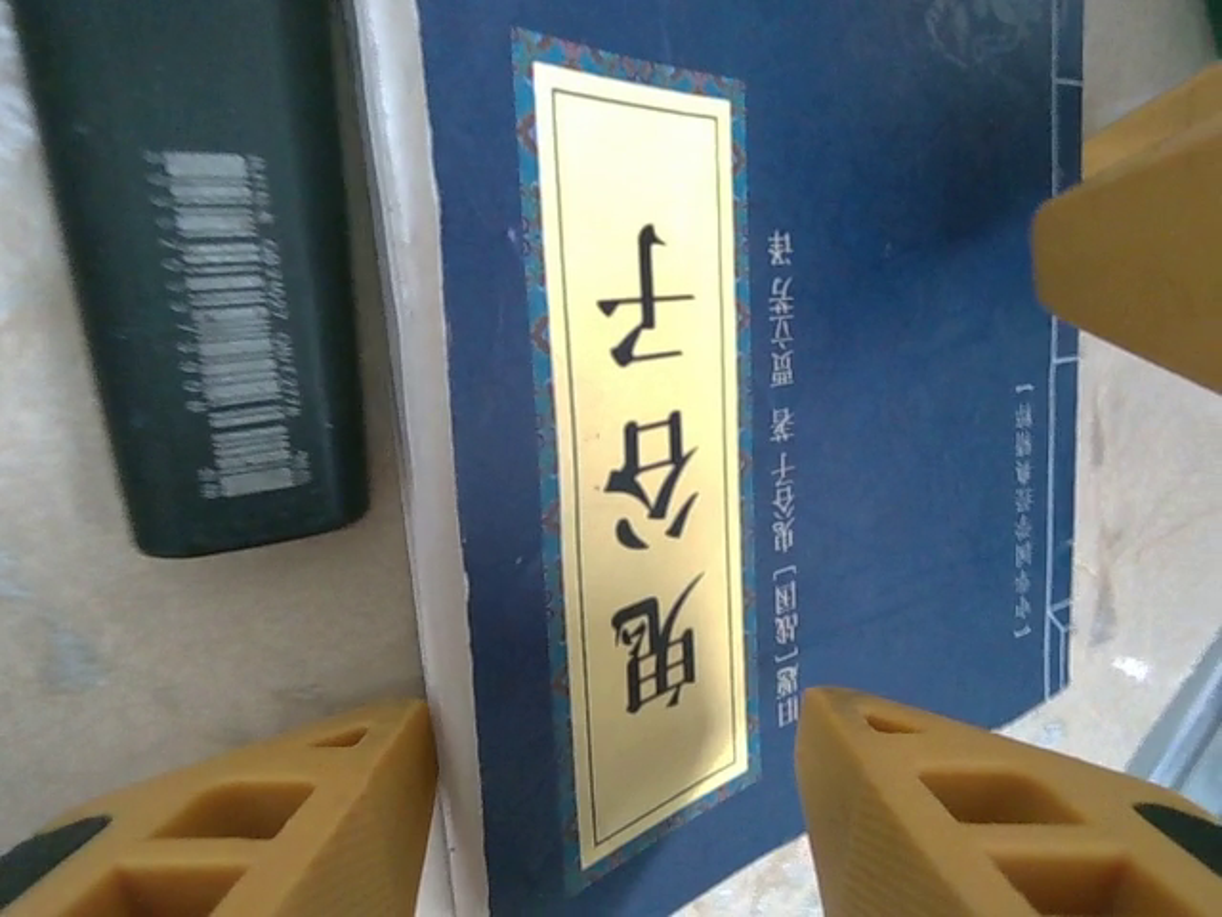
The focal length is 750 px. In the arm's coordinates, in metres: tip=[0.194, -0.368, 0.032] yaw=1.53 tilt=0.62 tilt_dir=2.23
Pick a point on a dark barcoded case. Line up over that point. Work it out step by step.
Dark barcoded case: at (201, 287)
Going straight down, the gripper lands at: (604, 721)
Offset right in the picture: about -0.044 m
Offset up in the picture: about 0.051 m
Picture right, in the arm's axes = (cos(yaw), sin(yaw)) = (cos(1.53), sin(1.53)) = (0.041, 0.999)
Picture up, in the arm's axes = (-sin(yaw), cos(yaw)) = (-0.999, 0.041)
Move = offset right * picture right + offset up * picture up = -0.044 * (0.041, 0.999) + 0.051 * (-0.999, 0.041) = (-0.053, -0.042) m
New position = tip + move = (0.194, -0.368) + (-0.053, -0.042) = (0.141, -0.410) m
Length of the move = sqrt((-0.053)^2 + (-0.042)^2) = 0.068 m
Lined up before the move (within 0.02 m)? 0.068 >= 0.02, so no
